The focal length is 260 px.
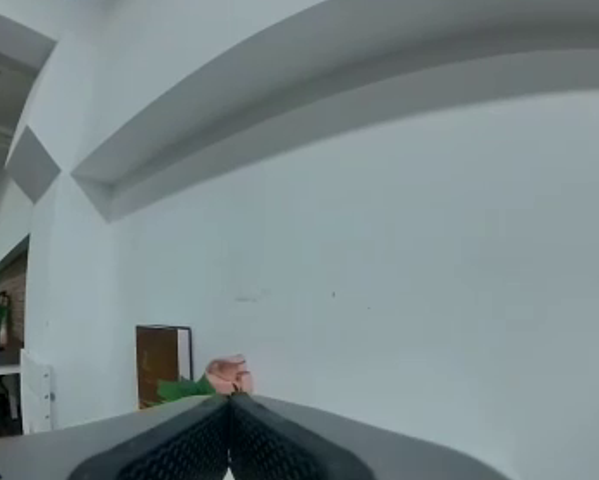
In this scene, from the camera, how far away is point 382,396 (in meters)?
0.371

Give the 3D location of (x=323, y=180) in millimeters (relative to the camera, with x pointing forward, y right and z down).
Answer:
(478, 45, -107)

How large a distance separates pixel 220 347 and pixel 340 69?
24.44 inches

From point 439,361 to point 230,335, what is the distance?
370 millimetres

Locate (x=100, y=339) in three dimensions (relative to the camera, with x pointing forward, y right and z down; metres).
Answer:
(0.637, -0.619, 0.315)

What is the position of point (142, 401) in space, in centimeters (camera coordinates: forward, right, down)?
(48.0, -36.1, 39.1)

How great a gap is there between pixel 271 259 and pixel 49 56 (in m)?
1.345

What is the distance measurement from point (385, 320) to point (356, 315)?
0.150 feet

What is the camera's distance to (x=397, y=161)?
0.436 m

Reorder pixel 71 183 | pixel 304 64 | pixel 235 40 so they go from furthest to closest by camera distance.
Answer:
1. pixel 71 183
2. pixel 304 64
3. pixel 235 40

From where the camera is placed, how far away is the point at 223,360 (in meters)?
0.390

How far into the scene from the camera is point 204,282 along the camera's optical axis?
53.7cm

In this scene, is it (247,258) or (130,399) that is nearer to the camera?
(247,258)

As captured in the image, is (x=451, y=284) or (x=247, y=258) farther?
(x=247, y=258)

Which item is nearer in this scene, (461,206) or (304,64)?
(461,206)

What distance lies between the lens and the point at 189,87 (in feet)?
1.553

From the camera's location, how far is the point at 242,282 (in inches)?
19.74

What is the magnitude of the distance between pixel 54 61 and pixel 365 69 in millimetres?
1052

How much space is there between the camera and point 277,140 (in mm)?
531

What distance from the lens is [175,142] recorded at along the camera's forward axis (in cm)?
64.5

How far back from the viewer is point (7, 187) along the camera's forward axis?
5.220 feet

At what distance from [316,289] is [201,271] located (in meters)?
0.267

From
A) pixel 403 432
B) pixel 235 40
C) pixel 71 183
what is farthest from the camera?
pixel 71 183
